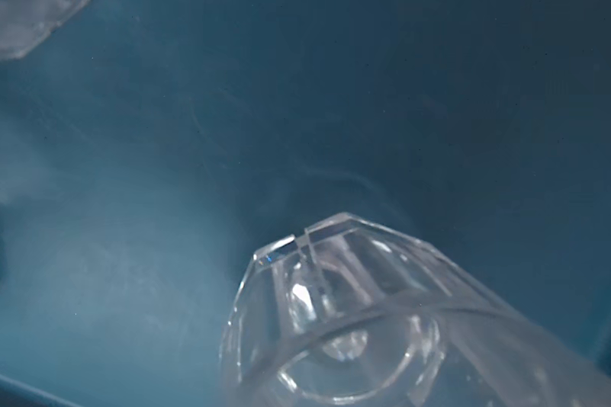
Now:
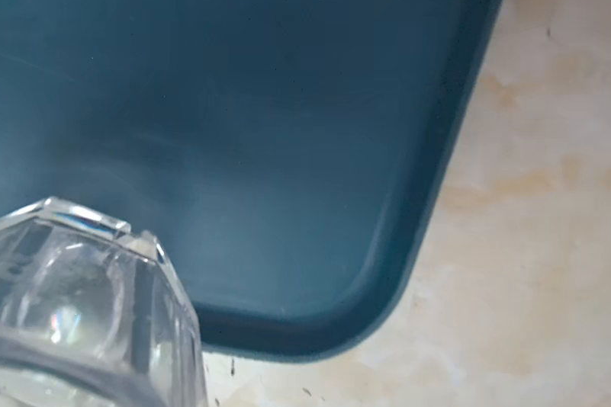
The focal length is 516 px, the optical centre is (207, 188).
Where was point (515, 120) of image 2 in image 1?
out of view
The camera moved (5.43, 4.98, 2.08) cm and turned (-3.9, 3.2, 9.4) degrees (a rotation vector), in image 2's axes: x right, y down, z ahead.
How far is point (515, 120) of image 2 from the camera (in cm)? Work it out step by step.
Match in image 1: out of view, so can't triangulate
Depth by eye ≈ 16.6 cm
